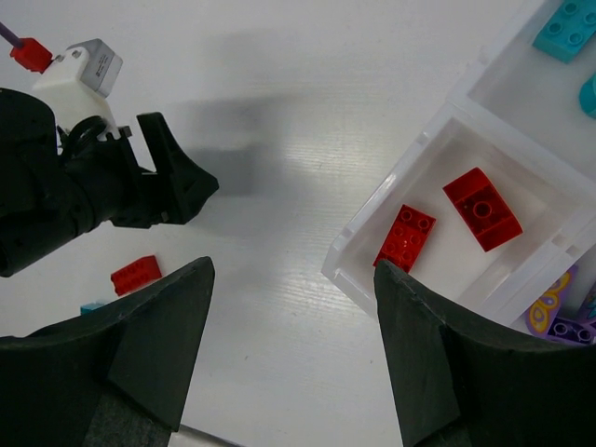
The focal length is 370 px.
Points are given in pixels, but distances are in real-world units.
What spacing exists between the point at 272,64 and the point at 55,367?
1.242 feet

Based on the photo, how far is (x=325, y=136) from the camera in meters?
0.367

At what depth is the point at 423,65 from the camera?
328mm

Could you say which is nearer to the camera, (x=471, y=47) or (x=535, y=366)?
(x=535, y=366)

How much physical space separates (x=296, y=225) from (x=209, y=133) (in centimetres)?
15.1

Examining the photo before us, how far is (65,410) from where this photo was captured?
0.205 feet

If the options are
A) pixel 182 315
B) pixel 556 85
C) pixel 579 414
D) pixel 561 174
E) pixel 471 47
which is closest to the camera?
pixel 579 414

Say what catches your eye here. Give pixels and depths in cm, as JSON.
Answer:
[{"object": "tray", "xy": [438, 178], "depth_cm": 32.8}]

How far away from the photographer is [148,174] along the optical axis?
1.041 feet

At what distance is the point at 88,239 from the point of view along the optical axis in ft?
1.654

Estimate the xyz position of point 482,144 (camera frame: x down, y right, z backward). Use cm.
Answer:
(-5.5, 12.8, -26.2)

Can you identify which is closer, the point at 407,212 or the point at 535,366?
the point at 535,366

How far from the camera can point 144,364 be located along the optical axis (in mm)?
89

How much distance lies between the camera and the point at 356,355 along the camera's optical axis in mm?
366

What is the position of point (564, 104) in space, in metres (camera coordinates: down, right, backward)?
(-0.093, 0.207, -0.288)

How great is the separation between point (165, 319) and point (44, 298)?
0.579 m

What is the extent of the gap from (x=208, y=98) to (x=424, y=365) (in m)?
0.401

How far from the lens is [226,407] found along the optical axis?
0.430m
